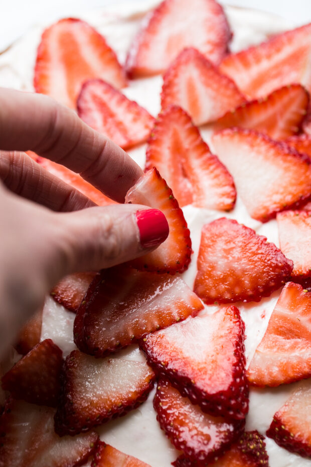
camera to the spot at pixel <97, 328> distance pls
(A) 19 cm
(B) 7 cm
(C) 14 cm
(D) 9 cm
(A) 19 cm
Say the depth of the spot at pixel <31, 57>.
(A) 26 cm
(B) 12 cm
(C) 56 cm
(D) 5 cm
(A) 26 cm
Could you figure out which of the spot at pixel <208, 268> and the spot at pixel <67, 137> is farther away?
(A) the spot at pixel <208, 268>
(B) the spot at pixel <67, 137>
(A) the spot at pixel <208, 268>
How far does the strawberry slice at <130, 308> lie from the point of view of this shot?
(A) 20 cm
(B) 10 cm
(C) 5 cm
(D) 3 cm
(A) 20 cm
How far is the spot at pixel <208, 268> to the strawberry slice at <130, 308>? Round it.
3 cm.
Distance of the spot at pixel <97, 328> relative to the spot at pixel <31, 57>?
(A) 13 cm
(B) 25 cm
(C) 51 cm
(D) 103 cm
(A) 13 cm
